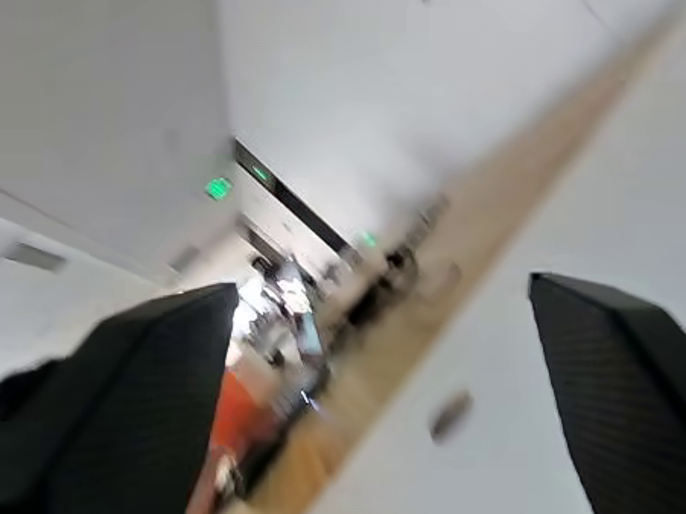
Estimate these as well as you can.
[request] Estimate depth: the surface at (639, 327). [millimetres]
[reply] 65
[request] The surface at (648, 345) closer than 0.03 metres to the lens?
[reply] No.
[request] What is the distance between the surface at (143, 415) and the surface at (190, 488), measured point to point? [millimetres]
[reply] 18
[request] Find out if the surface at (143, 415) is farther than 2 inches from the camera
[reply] Yes.
